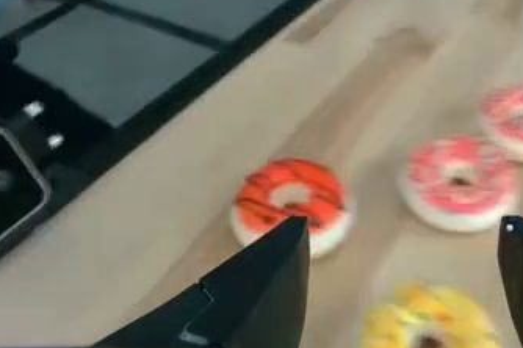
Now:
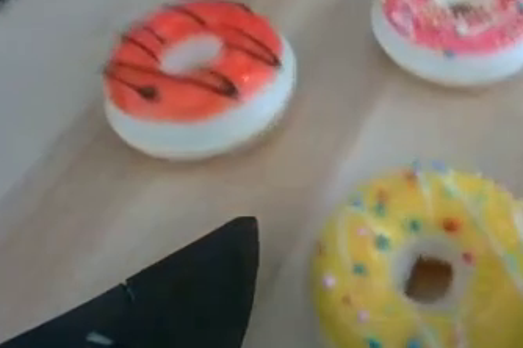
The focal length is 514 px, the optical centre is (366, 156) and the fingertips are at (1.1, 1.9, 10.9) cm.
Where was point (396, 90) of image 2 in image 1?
[414, 230]
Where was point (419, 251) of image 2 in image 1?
[424, 331]
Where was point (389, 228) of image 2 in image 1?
[408, 316]
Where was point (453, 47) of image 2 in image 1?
[452, 207]
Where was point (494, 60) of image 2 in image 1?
[477, 217]
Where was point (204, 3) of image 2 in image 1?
[298, 163]
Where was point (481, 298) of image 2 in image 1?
out of view
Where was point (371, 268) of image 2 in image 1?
[397, 337]
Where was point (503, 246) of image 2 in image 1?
[472, 334]
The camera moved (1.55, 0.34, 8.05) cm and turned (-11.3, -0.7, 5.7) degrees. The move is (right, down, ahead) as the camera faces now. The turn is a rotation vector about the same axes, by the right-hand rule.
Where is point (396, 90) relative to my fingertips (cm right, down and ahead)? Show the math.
Same point in image 1: (414, 230)
Lens distortion: small
Without the rotation = (414, 230) rotated by (11.3, 0.7, -5.7) degrees = (422, 123)
Shift in y = 123 - 90 = 33 px
Pixels from centre = 123 - 156 = -33 px
Depth = (focal length * move down - pixels from centre * move ahead) / shift = (514 * 0.34 - (-33) * 8.05) / 33 = (174.76 - (-265.65)) / 33 = 440.41 / 33 = 13.3 cm
Right of the camera = (x - centre x) * depth / focal length = (396 - 366) * 13.3 / 514 = 0.8 cm
Down from the camera = (y - centre y) * depth / focal length = (90 - 156) * 13.3 / 514 = -1.7 cm
Offset = (right, down, depth) - fingertips = (0.8, -1.7, 13.3) - (1.1, 1.9, 10.9) = (-0.3, -3.6, 2.4) cm
If I closed now, would that point be between the fingertips? no
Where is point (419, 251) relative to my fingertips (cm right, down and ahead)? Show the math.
Same point in image 1: (424, 331)
Lens distortion: small
Without the rotation = (424, 331) rotated by (11.3, 0.7, -5.7) degrees = (439, 218)
Shift in y = 218 - 251 = -33 px
Pixels from centre = 218 - 156 = 62 px
Depth = (focal length * move down - pixels from centre * move ahead) / shift = (514 * 0.34 - 62 * 8.05) / (-33) = (174.76 - 499.1) / (-33) = -324.34 / (-33) = 9.8 cm
Right of the camera = (x - centre x) * depth / focal length = (419 - 366) * 9.8 / 514 = 1.0 cm
Down from the camera = (y - centre y) * depth / focal length = (251 - 156) * 9.8 / 514 = 1.8 cm
Offset = (right, down, depth) - fingertips = (1.0, 1.8, 9.8) - (1.1, 1.9, 10.9) = (-0.1, -0.1, -1.1) cm
If I closed now, would that point be between the fingertips? yes
